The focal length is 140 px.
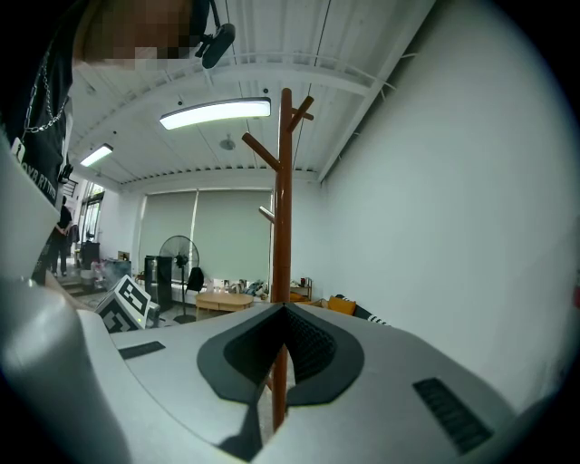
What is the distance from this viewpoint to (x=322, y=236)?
96.37 inches

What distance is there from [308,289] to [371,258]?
133.1 centimetres

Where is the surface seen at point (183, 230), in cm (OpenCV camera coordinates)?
(-224.6, -7.9, 248.9)

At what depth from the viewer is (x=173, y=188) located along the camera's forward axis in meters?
2.407

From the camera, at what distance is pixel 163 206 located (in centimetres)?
250.9

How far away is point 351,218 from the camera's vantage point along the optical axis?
1.652 meters

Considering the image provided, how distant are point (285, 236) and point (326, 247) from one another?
7.368 ft

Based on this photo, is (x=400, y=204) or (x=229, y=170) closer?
(x=400, y=204)

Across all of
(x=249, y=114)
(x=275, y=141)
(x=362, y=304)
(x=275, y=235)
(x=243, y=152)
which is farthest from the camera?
(x=243, y=152)

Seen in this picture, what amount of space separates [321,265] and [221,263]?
6.184ft

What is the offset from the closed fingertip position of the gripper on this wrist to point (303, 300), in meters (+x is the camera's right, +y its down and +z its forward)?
(0.226, 1.002, 1.950)

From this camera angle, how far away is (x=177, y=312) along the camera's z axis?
6.138 feet

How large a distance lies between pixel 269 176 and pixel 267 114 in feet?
4.991

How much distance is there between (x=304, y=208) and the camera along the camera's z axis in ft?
8.331

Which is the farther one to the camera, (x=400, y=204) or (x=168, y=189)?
(x=168, y=189)

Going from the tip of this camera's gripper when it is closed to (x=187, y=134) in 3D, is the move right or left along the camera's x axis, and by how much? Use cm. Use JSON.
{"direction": "left", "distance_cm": 146.3}

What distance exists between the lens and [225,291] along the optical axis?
2.311 meters

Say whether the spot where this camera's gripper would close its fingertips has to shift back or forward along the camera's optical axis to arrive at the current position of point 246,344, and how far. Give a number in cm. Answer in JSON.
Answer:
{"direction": "back", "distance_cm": 4.4}

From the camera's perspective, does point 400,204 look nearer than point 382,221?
Yes

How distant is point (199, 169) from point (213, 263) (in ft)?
6.371

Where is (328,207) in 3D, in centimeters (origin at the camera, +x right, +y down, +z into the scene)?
(71.2, -48.0, 241.6)

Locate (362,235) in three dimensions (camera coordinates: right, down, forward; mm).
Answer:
(799, 9, 1384)

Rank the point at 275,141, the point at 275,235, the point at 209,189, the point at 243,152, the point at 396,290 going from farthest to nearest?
the point at 209,189 > the point at 243,152 > the point at 275,141 > the point at 396,290 > the point at 275,235

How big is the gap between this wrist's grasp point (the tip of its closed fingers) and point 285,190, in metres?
0.195

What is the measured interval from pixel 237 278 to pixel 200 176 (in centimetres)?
222.5

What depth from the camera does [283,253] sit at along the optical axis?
0.234 meters

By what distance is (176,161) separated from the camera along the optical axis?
2003 mm
